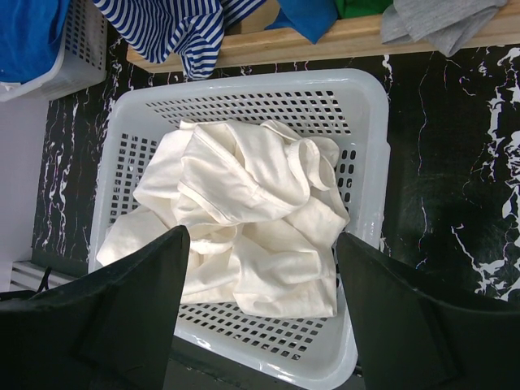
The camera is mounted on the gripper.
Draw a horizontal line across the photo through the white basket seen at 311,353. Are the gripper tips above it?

yes

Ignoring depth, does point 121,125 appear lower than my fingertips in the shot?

no

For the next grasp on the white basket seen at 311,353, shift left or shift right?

right

